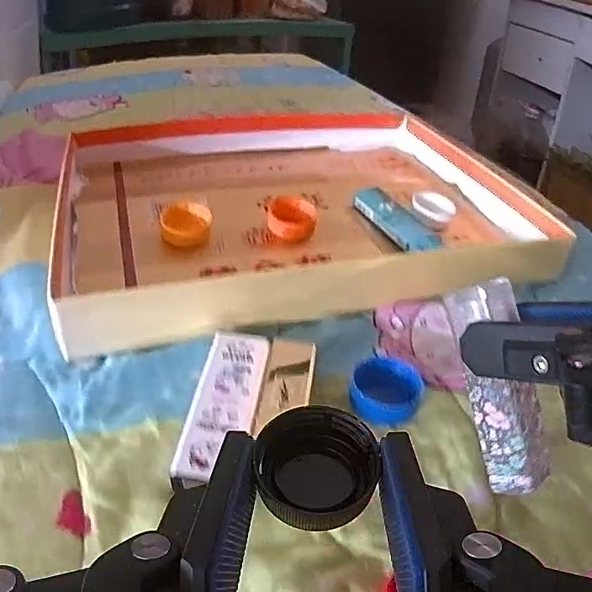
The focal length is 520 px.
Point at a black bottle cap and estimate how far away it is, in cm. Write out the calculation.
Position in the image: (319, 462)
Edge pixels: (317, 405), (317, 531)
Apparent size = 531 - 405 = 126 px
Actual size ≈ 3.0 cm
Distance from the camera = focal length * actual size / apparent size = 520 * 3.0 / 126 = 12.4 cm
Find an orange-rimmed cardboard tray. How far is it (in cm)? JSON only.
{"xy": [244, 174], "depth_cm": 38.0}
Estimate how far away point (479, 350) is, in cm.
16.8
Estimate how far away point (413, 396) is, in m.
0.216
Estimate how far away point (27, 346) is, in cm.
21.8
